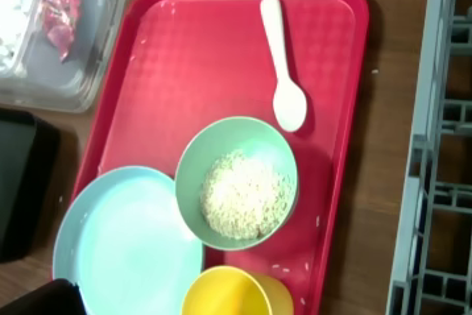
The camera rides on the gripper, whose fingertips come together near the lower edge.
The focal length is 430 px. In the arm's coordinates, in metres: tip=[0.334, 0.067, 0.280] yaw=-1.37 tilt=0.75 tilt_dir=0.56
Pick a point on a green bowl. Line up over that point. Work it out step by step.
Green bowl: at (241, 133)
Where the gripper would land: (387, 272)
Gap right in the image ≈ -0.127 m
Gap up in the image ≈ 0.125 m
Image right, in the arm's axes = (cos(yaw), sin(yaw)) = (cos(-1.37), sin(-1.37)) = (0.199, -0.980)
Image up, in the arm's axes = (-sin(yaw), cos(yaw)) = (0.980, 0.199)
Move = gap right × image right + gap up × image up = -0.127 × (0.199, -0.980) + 0.125 × (0.980, 0.199) = (0.097, 0.149) m
New position = tip + move = (0.334, 0.067) + (0.097, 0.149) = (0.431, 0.216) m
Distance to move = √(0.097² + 0.149²) = 0.178 m
Lined up before moving (within 0.02 m)? 0.178 ≥ 0.02, so no
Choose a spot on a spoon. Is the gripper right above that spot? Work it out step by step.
Spoon: at (289, 98)
Where the gripper would land: (387, 272)
Gap right in the image ≈ -0.085 m
Gap up in the image ≈ 0.162 m
Image right, in the arm's axes = (cos(yaw), sin(yaw)) = (cos(-1.37), sin(-1.37)) = (0.199, -0.980)
Image up, in the arm's axes = (-sin(yaw), cos(yaw)) = (0.980, 0.199)
Move = gap right × image right + gap up × image up = -0.085 × (0.199, -0.980) + 0.162 × (0.980, 0.199) = (0.142, 0.116) m
New position = tip + move = (0.334, 0.067) + (0.142, 0.116) = (0.476, 0.183) m
Distance to move = √(0.142² + 0.116²) = 0.183 m
Lined up (within 0.02 m)? 0.183 ≥ 0.02, so no
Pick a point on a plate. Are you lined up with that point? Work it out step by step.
Plate: at (128, 249)
Where the gripper would land: (387, 272)
Gap right in the image ≈ -0.265 m
Gap up in the image ≈ 0.018 m
Image right, in the arm's axes = (cos(yaw), sin(yaw)) = (cos(-1.37), sin(-1.37)) = (0.199, -0.980)
Image up, in the arm's axes = (-sin(yaw), cos(yaw)) = (0.980, 0.199)
Move = gap right × image right + gap up × image up = -0.265 × (0.199, -0.980) + 0.018 × (0.980, 0.199) = (-0.035, 0.263) m
New position = tip + move = (0.334, 0.067) + (-0.035, 0.263) = (0.299, 0.330) m
Distance to move = √((-0.035)² + 0.263²) = 0.265 m
Lined up (within 0.02 m)? 0.265 ≥ 0.02, so no
